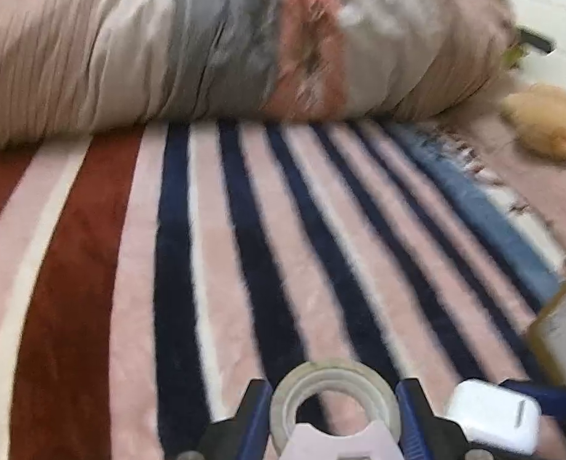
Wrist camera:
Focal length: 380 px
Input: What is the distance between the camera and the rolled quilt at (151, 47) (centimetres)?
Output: 41.2 centimetres.
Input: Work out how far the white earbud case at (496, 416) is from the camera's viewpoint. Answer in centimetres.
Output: Roughly 14.5 centimetres.
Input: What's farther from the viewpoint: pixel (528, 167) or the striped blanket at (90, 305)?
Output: Pixel (528, 167) is further.
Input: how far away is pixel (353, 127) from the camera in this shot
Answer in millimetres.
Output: Approximately 607 millimetres.
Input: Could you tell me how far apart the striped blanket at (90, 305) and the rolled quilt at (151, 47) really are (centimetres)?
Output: Roughly 32.3 centimetres in a straight line.
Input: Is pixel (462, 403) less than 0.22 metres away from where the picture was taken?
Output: yes
